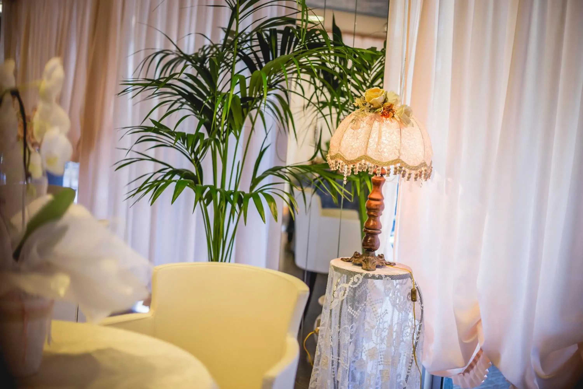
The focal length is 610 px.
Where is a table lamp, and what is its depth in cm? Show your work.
Position in the image: (377, 156)
Endpoints: (368, 269), (384, 91)
Size in the image = sqrt((384 - 368)**2 + (269 - 91)**2) = 179 px
Actual size ~ 53.1 cm
Distance = focal length * actual size / size in the image = 610 * 53.1 / 179 = 181.0 cm
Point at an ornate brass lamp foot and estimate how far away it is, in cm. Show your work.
Position in the image: (368, 260)
Endpoints: (341, 258), (394, 263)
Size in the image = sqrt((394 - 341)**2 + (263 - 258)**2) = 53 px
Actual size ~ 16.4 cm
Distance = focal length * actual size / size in the image = 610 * 16.4 / 53 = 188.8 cm
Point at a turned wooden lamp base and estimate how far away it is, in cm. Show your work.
Position in the image: (372, 229)
Endpoints: (367, 270), (381, 168)
Size in the image = sqrt((381 - 367)**2 + (270 - 168)**2) = 103 px
Actual size ~ 32.3 cm
Distance = focal length * actual size / size in the image = 610 * 32.3 / 103 = 191.3 cm
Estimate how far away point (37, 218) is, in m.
0.843
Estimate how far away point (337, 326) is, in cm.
188.1
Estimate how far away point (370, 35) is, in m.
2.496
